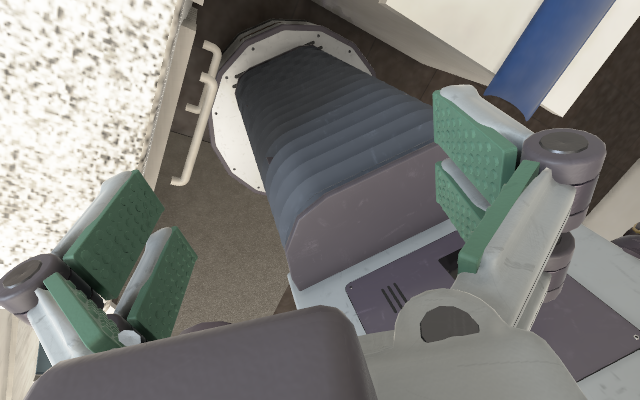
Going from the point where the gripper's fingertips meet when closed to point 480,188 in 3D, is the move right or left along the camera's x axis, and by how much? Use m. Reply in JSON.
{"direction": "right", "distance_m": 0.057}

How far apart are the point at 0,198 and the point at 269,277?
1486mm

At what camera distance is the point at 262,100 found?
715 millimetres

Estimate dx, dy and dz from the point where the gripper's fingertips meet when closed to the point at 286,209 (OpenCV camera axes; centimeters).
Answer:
(-3.4, 1.8, 28.2)

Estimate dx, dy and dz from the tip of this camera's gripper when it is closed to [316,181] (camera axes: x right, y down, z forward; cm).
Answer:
(0.5, -1.7, 26.9)

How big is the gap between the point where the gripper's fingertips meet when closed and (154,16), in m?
0.262

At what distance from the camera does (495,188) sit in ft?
0.290

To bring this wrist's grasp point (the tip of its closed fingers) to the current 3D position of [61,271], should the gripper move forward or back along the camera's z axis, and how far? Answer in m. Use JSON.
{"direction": "back", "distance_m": 0.047}

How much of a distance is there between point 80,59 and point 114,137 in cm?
7.5

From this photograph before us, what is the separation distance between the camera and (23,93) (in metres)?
0.294

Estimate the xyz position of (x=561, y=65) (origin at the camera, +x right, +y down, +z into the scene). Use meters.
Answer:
(0.546, -0.304, 0.741)

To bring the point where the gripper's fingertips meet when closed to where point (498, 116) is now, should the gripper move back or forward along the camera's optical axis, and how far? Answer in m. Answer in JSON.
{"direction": "back", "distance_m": 0.044}

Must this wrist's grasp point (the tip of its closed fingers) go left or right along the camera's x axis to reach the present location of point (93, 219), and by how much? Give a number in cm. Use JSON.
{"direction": "left", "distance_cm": 6.1}

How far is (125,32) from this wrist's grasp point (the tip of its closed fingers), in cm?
26.9

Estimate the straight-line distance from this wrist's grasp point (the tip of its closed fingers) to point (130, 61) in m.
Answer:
0.268

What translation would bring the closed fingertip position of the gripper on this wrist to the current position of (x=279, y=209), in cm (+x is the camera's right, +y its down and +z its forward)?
(-4.7, 1.9, 32.0)

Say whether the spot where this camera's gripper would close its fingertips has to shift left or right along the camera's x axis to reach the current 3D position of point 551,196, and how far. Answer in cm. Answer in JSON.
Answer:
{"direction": "right", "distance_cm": 5.8}

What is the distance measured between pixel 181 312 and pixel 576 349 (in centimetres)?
176.5

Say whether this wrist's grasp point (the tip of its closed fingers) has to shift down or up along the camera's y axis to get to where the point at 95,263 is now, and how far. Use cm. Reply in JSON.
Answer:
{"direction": "down", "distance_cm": 2.5}

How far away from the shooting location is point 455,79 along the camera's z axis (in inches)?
57.92
